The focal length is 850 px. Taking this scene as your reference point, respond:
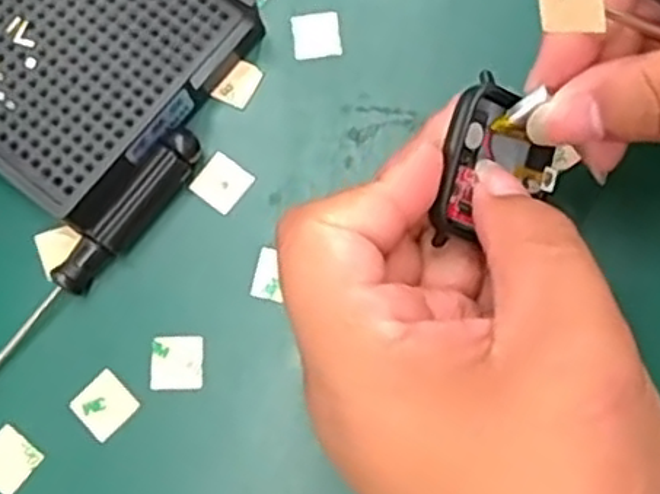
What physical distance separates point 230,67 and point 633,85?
0.131 meters

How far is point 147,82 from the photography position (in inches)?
10.49

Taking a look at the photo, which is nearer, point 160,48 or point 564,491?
point 564,491

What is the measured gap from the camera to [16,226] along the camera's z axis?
0.272 metres

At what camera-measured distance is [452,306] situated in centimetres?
23.1

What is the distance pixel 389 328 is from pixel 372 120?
4.02 inches

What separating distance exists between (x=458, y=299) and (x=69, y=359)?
12.0 cm

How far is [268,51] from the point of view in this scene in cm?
28.1

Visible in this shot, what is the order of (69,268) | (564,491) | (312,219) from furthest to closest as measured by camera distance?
(69,268) → (312,219) → (564,491)

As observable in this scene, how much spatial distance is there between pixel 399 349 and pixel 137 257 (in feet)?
0.363

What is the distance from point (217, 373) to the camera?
26.4cm

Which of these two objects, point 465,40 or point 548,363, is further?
point 465,40

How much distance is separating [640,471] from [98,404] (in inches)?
6.20

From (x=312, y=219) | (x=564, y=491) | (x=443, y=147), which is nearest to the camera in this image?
(x=564, y=491)

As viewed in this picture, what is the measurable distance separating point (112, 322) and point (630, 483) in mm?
157

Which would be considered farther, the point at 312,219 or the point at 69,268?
the point at 69,268

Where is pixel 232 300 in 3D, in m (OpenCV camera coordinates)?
(-0.030, 0.016, 0.268)

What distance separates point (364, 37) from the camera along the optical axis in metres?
0.281

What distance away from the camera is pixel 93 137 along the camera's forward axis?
26.4 centimetres

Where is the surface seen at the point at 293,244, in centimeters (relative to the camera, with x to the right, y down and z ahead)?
(-0.9, -0.1, 20.4)

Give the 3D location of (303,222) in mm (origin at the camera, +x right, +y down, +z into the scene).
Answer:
(-6, -6, 205)

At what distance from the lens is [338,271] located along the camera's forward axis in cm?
19.8

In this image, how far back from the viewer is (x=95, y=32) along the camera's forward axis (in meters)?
0.270
